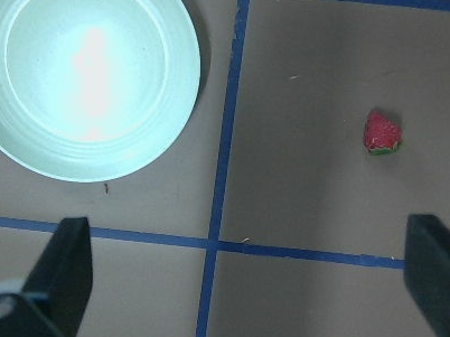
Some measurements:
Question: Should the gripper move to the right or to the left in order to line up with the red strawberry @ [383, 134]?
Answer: Right.

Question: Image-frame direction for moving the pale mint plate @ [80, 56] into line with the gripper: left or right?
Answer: Right.

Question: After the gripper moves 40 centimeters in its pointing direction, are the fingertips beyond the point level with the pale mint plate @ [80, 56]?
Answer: Yes.

